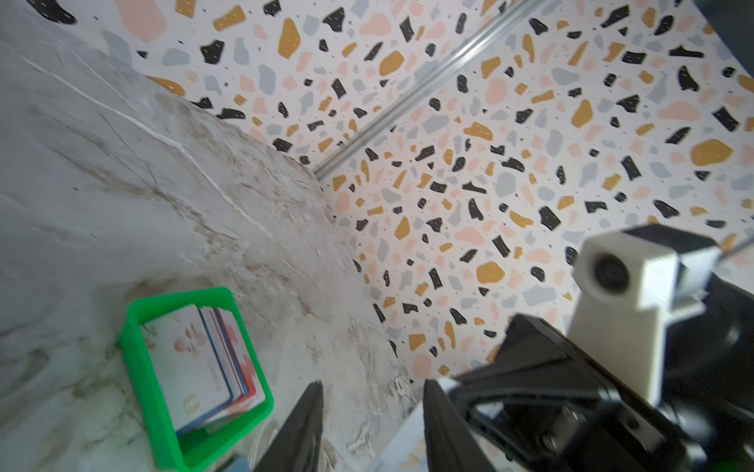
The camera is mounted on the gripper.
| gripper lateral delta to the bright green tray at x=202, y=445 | 14 centimetres to the left |
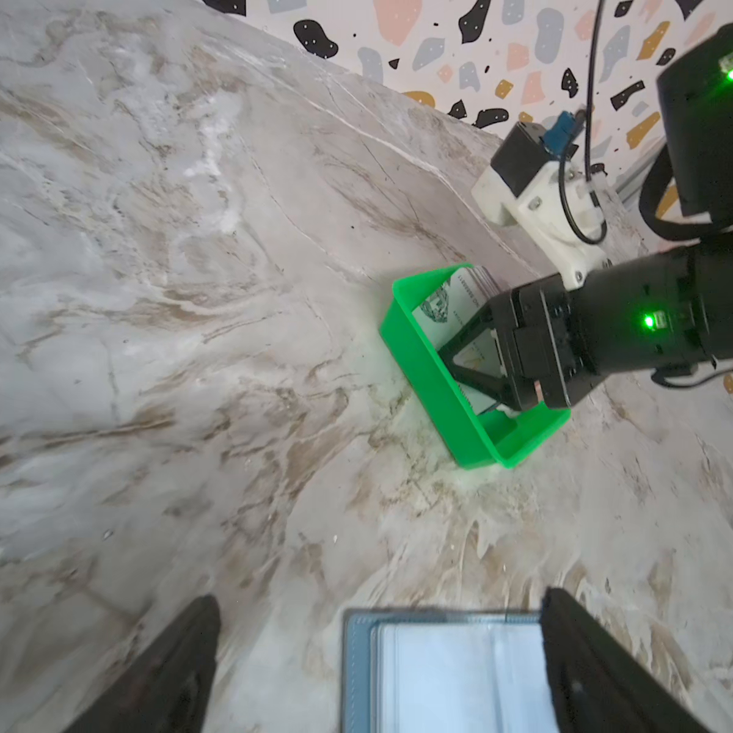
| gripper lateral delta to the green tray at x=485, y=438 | 6 centimetres to the right |
